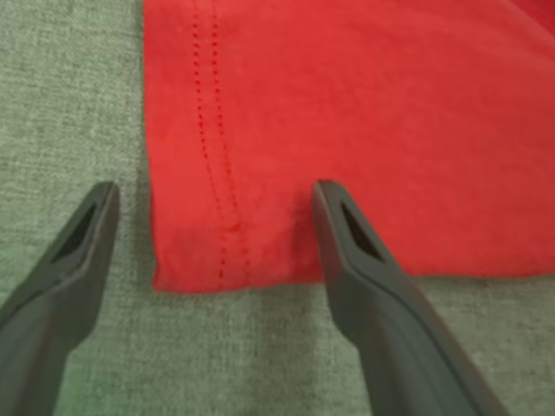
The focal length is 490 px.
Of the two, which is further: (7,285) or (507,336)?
(507,336)

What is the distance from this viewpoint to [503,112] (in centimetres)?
15.0

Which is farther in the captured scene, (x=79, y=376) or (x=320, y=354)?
(x=320, y=354)

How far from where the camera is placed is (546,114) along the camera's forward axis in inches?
6.07

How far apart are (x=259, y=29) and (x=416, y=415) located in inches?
4.03

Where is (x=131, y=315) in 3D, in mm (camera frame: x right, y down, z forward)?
(-28, 21, 91)

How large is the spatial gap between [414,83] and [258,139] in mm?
54

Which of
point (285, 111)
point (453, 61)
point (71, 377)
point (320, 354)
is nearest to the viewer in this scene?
point (71, 377)

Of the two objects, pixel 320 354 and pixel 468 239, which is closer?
pixel 320 354

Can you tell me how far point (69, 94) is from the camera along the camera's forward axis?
10.1 cm

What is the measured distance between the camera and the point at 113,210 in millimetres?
92

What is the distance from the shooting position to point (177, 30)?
0.394 ft

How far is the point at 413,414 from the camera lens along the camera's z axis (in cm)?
6.7

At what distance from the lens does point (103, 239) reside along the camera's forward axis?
0.087 metres

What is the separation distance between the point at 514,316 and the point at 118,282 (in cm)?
9.9

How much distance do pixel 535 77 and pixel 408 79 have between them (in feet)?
0.149

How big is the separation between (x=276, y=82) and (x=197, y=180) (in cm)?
3.8

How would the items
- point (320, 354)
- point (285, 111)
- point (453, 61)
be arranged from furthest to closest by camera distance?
point (453, 61) > point (285, 111) > point (320, 354)

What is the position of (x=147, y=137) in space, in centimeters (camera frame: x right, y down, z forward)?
(-3.0, -1.6, 10.5)

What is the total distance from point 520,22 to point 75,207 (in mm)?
154

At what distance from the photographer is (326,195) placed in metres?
0.103

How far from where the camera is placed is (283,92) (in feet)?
0.415

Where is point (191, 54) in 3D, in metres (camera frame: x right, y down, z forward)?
(-0.022, -0.040, 0.119)
